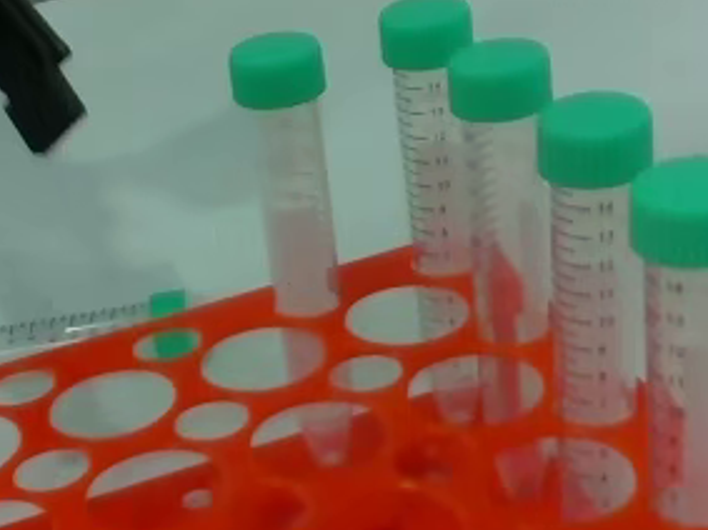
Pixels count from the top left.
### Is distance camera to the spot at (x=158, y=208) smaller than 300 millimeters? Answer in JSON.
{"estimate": false}

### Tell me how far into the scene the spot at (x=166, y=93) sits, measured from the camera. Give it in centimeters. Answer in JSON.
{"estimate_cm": 65.9}

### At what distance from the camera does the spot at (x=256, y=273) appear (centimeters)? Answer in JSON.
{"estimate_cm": 51.5}

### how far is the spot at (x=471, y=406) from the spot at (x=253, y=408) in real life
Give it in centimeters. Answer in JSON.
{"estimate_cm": 5.3}

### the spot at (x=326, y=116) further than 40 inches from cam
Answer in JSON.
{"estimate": false}

